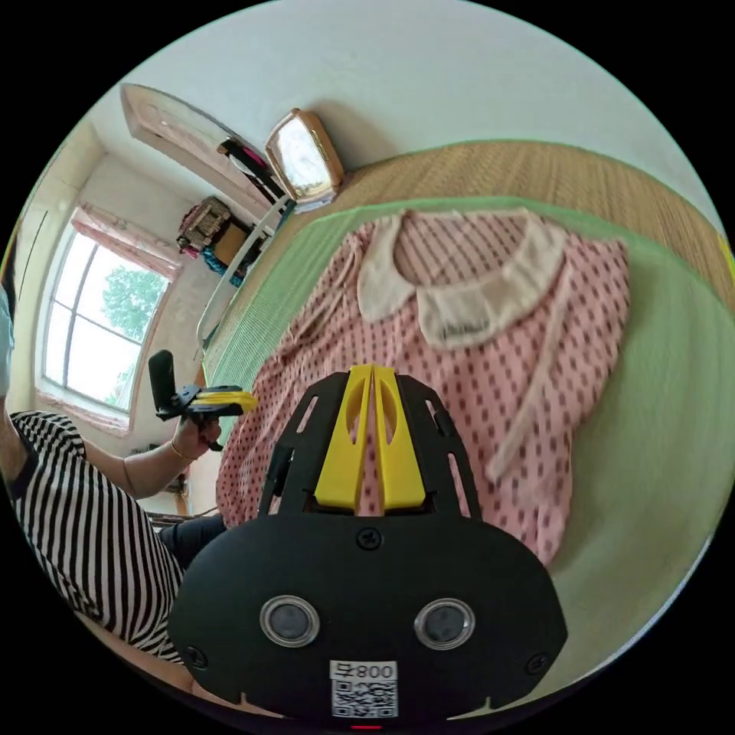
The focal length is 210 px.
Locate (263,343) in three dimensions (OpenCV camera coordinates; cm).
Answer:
(-27.3, -7.6, 51.0)

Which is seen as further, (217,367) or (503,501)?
(217,367)

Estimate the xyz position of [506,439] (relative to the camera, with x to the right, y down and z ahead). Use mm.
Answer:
(123, 59, 165)

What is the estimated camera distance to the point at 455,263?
25.7cm

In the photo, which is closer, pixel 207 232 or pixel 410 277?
pixel 410 277

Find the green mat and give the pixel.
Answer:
(658, 398)

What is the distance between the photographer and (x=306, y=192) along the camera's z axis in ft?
2.380

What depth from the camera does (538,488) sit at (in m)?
0.138

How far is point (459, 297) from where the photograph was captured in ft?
0.745

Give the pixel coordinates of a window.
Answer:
(99, 314)

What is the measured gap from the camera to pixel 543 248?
0.597 ft

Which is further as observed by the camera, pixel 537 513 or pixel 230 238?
pixel 230 238

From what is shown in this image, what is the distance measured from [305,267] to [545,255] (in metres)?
0.530

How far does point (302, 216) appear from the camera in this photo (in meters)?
0.748

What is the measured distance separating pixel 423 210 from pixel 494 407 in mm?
370

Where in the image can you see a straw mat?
[536,168]

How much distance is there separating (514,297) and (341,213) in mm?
552

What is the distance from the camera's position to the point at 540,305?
18.1 centimetres

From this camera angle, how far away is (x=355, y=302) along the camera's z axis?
1.141ft

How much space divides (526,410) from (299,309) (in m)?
0.457

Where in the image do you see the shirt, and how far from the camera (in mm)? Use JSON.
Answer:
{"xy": [490, 352], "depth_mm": 203}
